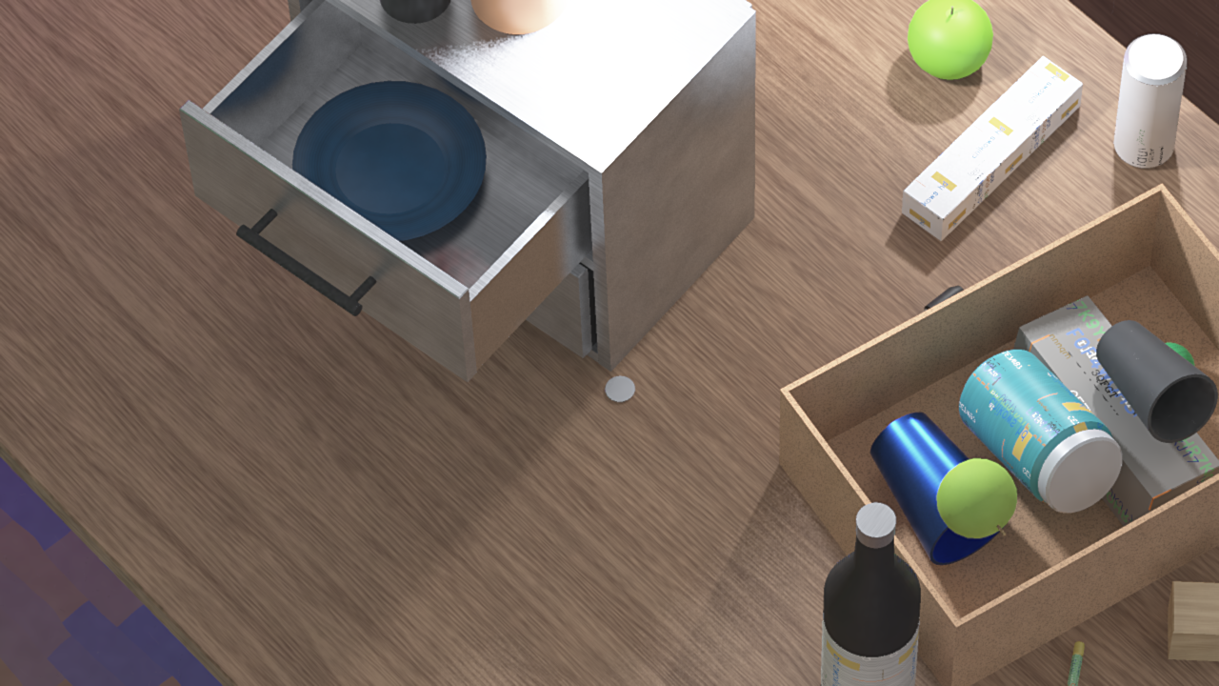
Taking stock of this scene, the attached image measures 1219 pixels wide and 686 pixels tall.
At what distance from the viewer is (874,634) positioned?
3492 millimetres

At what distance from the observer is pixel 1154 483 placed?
3.68 m

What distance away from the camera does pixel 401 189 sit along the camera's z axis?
3.75 metres

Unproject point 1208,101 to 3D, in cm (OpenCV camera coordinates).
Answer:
(59.9, -24.1, 450.8)

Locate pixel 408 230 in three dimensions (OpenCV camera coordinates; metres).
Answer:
(-0.166, -0.093, 3.714)

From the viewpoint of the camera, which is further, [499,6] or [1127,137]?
[1127,137]

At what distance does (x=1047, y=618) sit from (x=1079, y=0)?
1099 mm

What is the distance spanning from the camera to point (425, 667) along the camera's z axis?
3698mm

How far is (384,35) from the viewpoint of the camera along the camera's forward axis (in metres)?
3.67

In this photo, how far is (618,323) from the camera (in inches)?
149.42

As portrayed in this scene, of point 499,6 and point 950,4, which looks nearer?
point 499,6

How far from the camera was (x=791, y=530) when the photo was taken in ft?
12.33

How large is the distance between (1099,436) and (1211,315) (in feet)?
0.75

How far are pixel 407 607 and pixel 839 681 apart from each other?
384 mm

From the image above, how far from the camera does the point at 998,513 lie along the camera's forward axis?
3.61 meters

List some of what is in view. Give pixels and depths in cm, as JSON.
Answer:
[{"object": "bottle", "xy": [870, 610], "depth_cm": 347.9}, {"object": "coin", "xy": [620, 389], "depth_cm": 383.1}]

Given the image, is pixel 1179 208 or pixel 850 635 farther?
pixel 1179 208

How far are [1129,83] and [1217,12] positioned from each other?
570 millimetres
